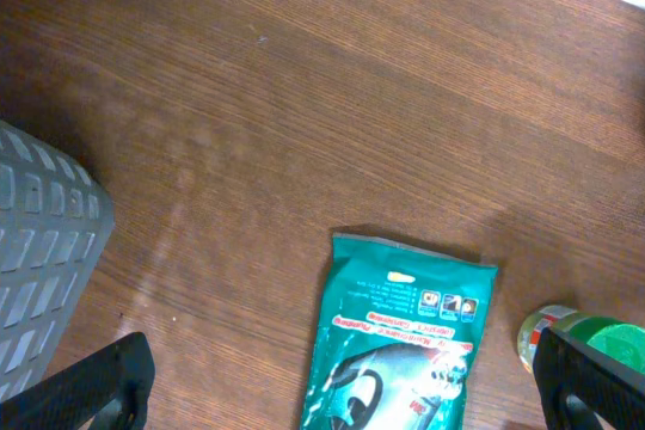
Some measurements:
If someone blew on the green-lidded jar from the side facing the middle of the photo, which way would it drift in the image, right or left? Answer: right
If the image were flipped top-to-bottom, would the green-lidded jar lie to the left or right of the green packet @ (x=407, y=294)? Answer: right
